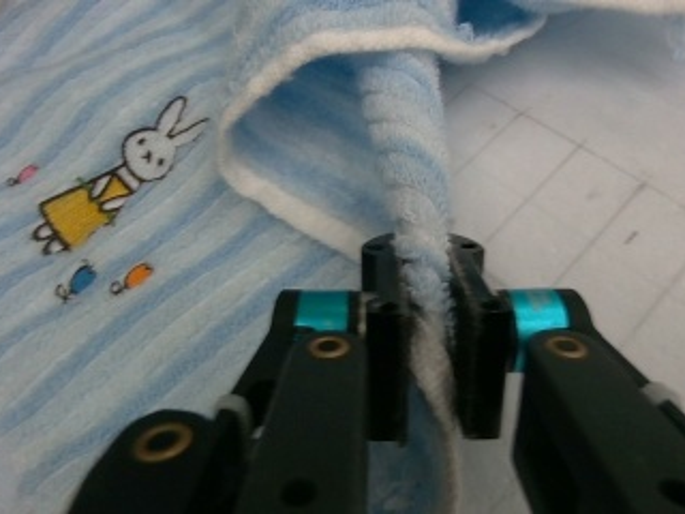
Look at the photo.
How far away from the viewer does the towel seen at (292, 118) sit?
Approx. 14.3 centimeters.

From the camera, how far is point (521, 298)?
Approx. 7.8 centimeters.

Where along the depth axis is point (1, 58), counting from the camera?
Approx. 20.0 centimeters.

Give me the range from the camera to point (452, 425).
Approx. 8.2 centimeters.

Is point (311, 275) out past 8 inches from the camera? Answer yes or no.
No.

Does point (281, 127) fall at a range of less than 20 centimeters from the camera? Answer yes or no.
Yes.

